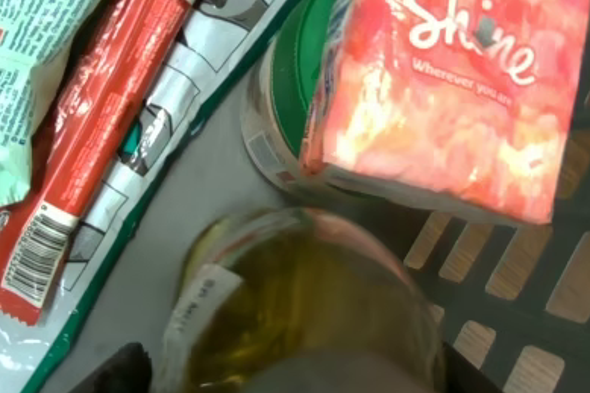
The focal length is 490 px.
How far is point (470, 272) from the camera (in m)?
0.165
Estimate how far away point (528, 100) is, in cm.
10.2
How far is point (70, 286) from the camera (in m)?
0.172
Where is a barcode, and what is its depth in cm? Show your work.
Position in the image: (40, 249)
Endpoints: (21, 294), (58, 210)
Size in pixels = √((58 − 21)² + (294 − 210)²) = 92 px
True size ≈ 3.1 cm
Distance = focal length × true size ÷ size in pixels = 490 × 3.1 ÷ 92 = 16.5 cm
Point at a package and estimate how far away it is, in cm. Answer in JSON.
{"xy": [445, 100], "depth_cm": 9.8}
